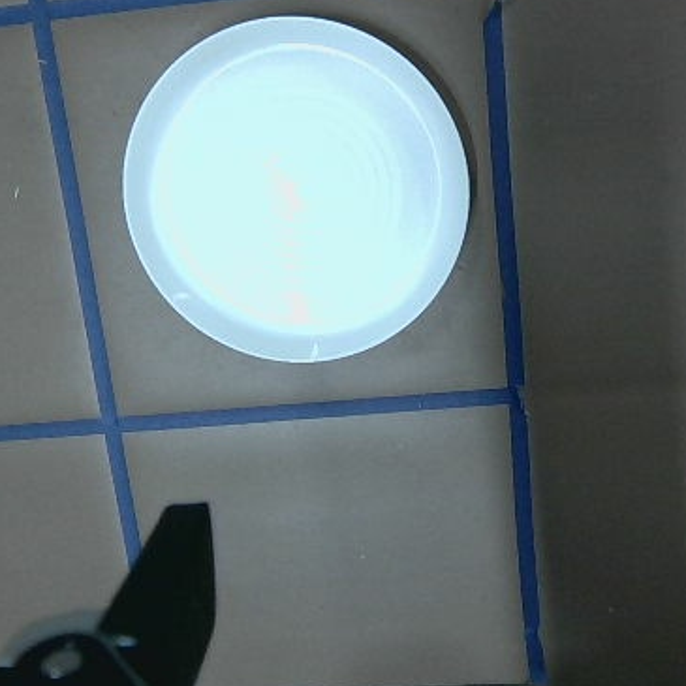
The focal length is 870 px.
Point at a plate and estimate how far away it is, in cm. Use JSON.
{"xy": [297, 187], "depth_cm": 47.5}
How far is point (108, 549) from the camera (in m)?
0.54
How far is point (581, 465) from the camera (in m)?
0.51
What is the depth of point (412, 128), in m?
0.46
